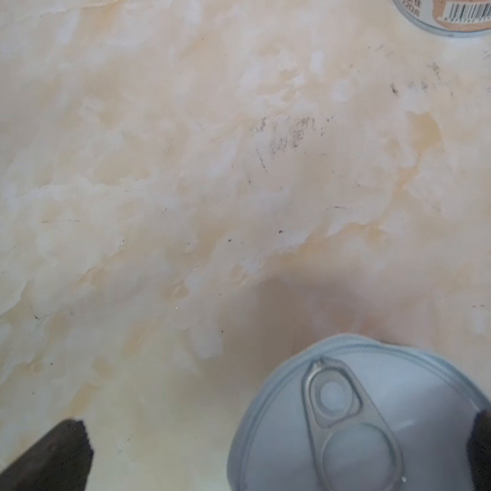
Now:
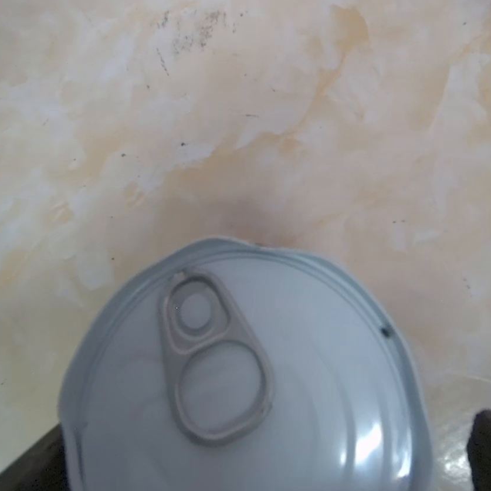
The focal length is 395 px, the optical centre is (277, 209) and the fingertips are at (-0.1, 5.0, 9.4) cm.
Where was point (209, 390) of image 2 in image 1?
[348, 464]
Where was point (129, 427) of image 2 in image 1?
out of view
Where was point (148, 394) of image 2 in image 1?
[297, 463]
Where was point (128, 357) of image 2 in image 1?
[279, 431]
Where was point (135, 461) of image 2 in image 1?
out of view
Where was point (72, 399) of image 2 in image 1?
[235, 464]
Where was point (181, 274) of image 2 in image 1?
[319, 364]
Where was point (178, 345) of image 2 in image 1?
[319, 424]
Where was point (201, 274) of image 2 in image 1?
[336, 364]
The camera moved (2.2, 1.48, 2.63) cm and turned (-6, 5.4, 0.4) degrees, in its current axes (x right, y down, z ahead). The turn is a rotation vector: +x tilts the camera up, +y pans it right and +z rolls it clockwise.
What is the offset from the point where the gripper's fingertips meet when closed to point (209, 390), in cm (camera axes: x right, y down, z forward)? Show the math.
Match in image 1: (348, 464)
Lens distortion: small
Without the rotation = (348, 464) rotated by (6, -5.4, -0.4) degrees = (309, 406)
Parallax in x = 309 - 209 = 100 px
Pixels from centre = 309 - 277 = 32 px
Depth = (focal length * move right - pixels from centre * move ahead) / parallax = (395 * 2.2 - 32 * 2.63) / 100 = (869 - 84.16) / 100 = 784.84 / 100 = 7.8 cm
Right of the camera: about -1.3 cm
Down from the camera: about 3.4 cm
From the fingertips = (right, down, depth) - fingertips = (-1.3, 3.4, 7.8) - (-0.1, 5.0, 9.4) = (-1.2, -1.6, -1.6) cm
If I closed now, would that point be between the fingertips? no
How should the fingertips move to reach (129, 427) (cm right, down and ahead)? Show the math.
Match in image 1: out of view, so can't triangulate
Depth by eye: about 7.6 cm
Right of the camera: about -2.8 cm
Down from the camera: about 3.9 cm
From the fingertips = (right, down, depth) - fingertips = (-2.8, 3.9, 7.6) - (-0.1, 5.0, 9.4) = (-2.7, -1.1, -1.8) cm
If I closed now, would that point be between the fingertips? no
